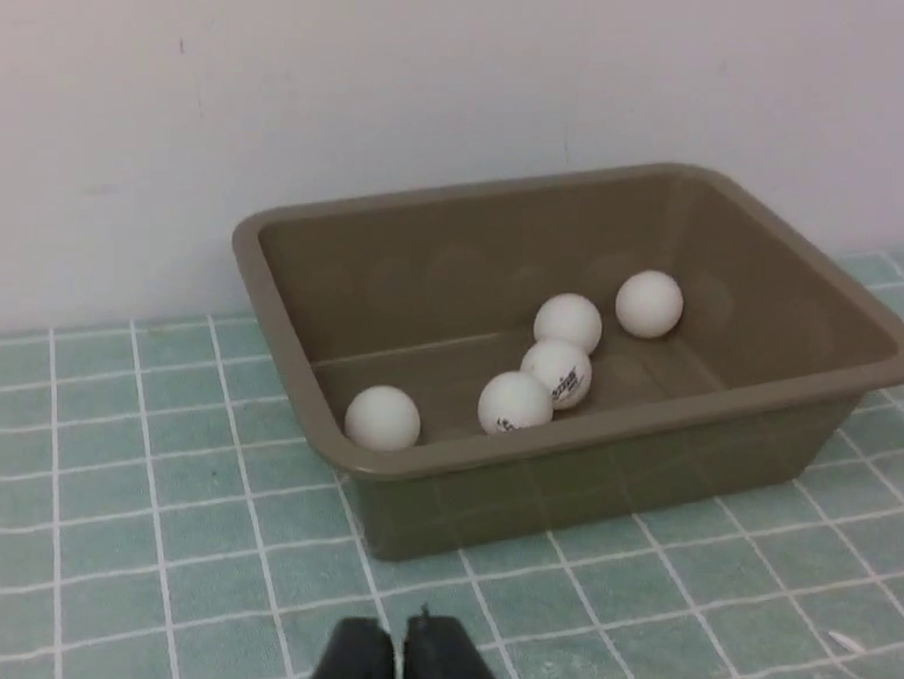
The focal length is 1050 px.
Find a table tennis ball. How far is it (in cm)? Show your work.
Position in the image: (649, 298)
Edges: (625, 329), (673, 281)
Span in the image = √((673 − 625)² + (329 − 281)²) = 68 px
Physical span ≈ 3.9 cm
Distance = focal length × physical span ÷ span in the image = 1050 × 3.9 ÷ 68 = 60.2 cm
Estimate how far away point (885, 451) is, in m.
0.58
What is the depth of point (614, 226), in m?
0.63
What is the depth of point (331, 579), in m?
0.49
